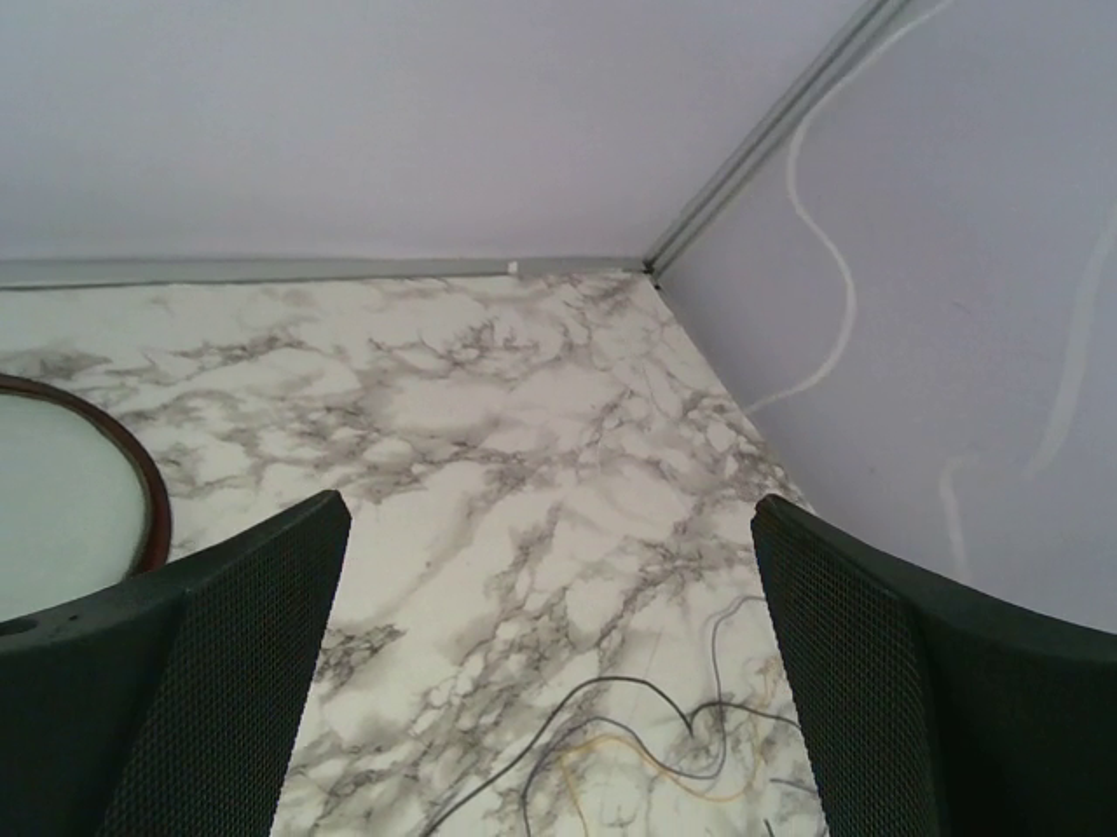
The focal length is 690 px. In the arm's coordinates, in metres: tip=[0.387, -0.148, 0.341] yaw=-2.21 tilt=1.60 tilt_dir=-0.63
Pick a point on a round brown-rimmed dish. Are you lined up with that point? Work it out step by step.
Round brown-rimmed dish: at (152, 550)
Where the gripper would land if lowered straight down: (219, 807)
Gap right in the picture ≈ -0.080 m
Gap up in the picture ≈ 0.119 m
Picture right, in the arm's axes = (cos(yaw), sin(yaw)) = (cos(-2.21), sin(-2.21)) = (-0.597, -0.803)
Picture up, in the arm's axes = (-sin(yaw), cos(yaw)) = (0.803, -0.597)
Move = gap right × picture right + gap up × picture up = -0.080 × (-0.597, -0.803) + 0.119 × (0.803, -0.597) = (0.143, -0.007) m
New position = tip + move = (0.387, -0.148) + (0.143, -0.007) = (0.530, -0.155) m
Distance to move = √(0.143² + (-0.007)²) = 0.143 m
Lined up (within 0.02 m)? 0.143 ≥ 0.02, so no
